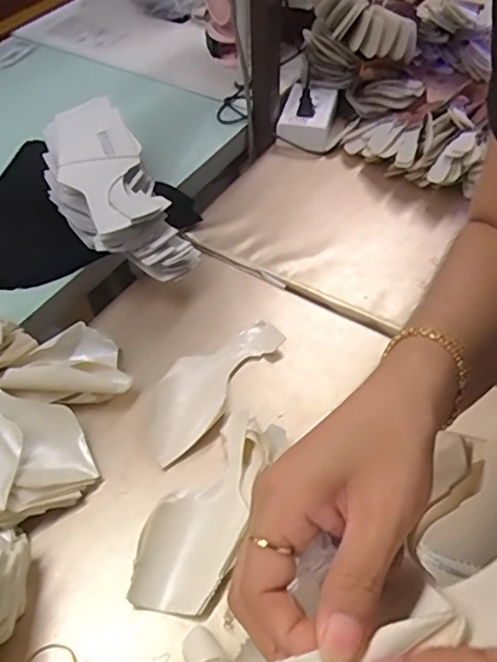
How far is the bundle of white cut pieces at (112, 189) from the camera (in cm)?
65.6
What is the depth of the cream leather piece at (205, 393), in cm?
59.2
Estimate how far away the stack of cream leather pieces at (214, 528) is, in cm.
50.5
